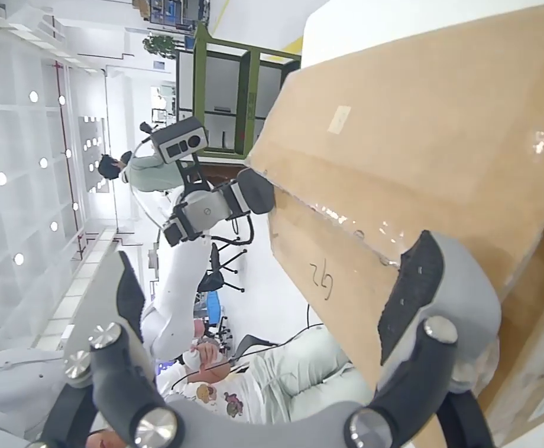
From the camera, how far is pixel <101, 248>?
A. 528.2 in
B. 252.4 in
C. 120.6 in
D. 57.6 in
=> B
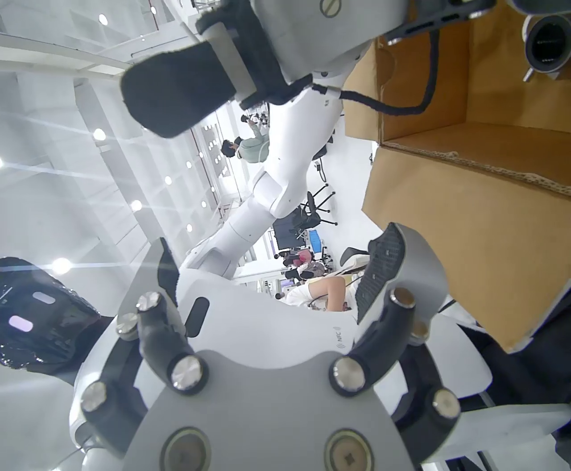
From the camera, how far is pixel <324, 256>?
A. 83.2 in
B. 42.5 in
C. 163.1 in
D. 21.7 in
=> C
